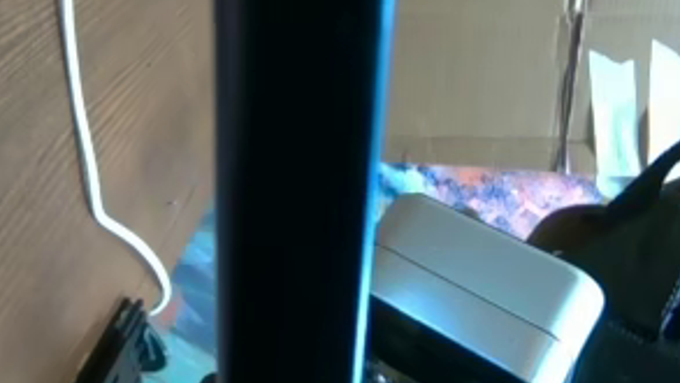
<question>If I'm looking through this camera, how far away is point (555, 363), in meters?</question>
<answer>Depth: 0.134 m.</answer>
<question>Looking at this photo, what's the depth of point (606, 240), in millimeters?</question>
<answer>I'd estimate 220 mm.</answer>
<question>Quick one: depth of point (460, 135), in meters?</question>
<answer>Approximately 1.035 m.</answer>
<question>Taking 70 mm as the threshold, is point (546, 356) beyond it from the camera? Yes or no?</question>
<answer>Yes.</answer>
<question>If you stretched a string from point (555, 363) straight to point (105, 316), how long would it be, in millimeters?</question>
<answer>About 613 mm apart.</answer>
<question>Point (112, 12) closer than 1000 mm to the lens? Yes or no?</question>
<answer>Yes.</answer>
